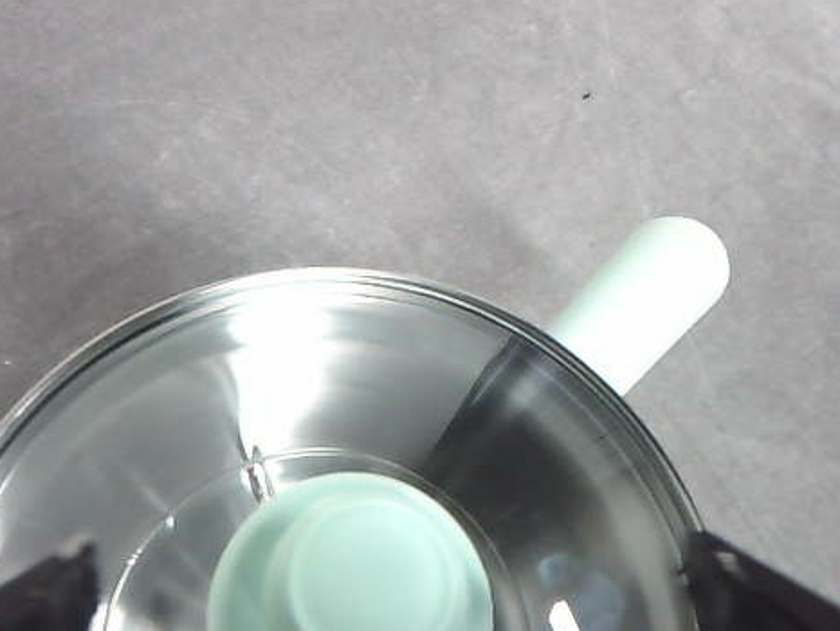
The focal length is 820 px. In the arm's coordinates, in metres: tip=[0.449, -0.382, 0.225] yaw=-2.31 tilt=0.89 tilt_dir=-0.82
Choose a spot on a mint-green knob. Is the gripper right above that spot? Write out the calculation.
Mint-green knob: at (350, 617)
Going straight down, the gripper lands at: (400, 561)
Offset right in the image ~ -0.007 m
Offset up in the image ~ -0.008 m
Image right, in the arm's axes = (cos(yaw), sin(yaw)) = (cos(-2.31), sin(-2.31)) = (-0.674, -0.739)
Image up, in the arm's axes = (-sin(yaw), cos(yaw)) = (0.739, -0.674)
Move = offset right * image right + offset up * image up = -0.007 * (-0.674, -0.739) + (-0.008) * (0.739, -0.674) = (-0.001, 0.011) m
New position = tip + move = (0.449, -0.382) + (-0.001, 0.011) = (0.448, -0.371) m
Distance to move = sqrt((-0.001)**2 + 0.011**2) = 0.011 m
Lined up (within 0.02 m)? 0.011 < 0.02, so yes
